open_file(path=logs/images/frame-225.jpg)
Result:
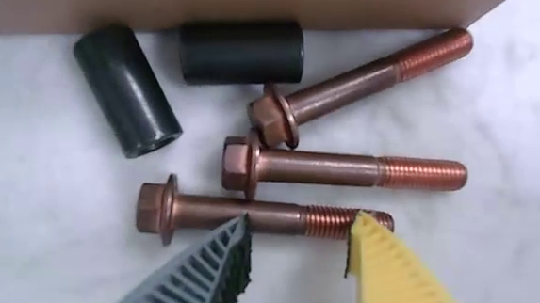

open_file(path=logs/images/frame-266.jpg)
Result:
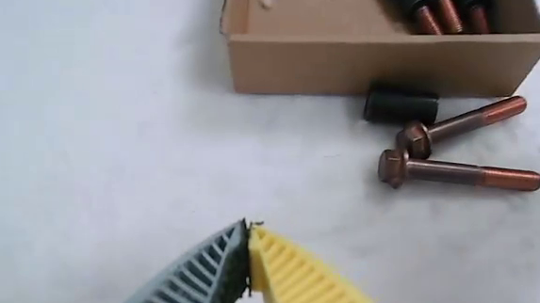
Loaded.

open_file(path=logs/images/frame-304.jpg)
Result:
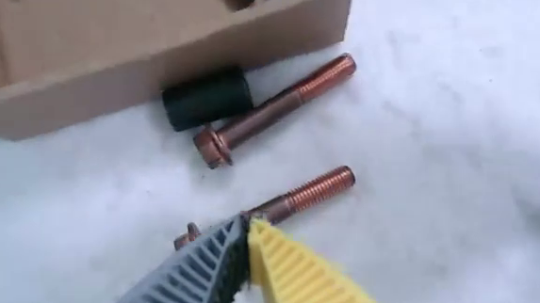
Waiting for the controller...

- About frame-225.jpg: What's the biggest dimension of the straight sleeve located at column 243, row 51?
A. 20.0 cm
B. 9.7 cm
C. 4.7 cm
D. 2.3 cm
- C. 4.7 cm
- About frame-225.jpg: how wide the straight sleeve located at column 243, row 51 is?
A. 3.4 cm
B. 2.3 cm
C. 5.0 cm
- B. 2.3 cm
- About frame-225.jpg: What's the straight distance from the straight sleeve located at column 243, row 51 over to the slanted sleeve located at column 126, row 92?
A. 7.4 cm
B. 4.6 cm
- B. 4.6 cm
